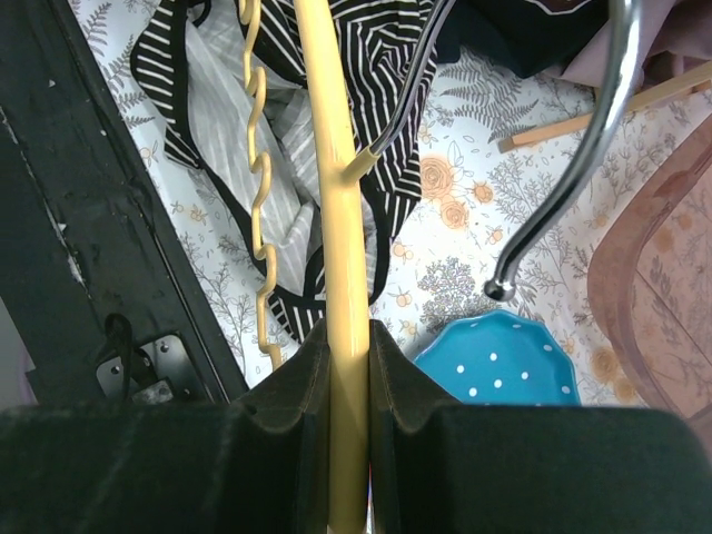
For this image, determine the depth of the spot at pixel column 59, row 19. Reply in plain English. The depth is 342mm.
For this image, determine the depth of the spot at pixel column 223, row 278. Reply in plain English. The depth is 372mm.
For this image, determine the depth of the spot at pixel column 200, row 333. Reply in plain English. The depth is 369mm.
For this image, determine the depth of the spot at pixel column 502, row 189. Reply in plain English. The depth is 441mm.
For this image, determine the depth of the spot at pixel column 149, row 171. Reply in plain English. The depth is 356mm.
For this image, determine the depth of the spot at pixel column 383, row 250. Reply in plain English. The depth is 370mm.
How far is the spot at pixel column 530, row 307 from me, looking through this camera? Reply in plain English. 449mm, roughly.
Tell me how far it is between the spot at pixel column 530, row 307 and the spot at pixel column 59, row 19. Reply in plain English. It comes to 488mm.
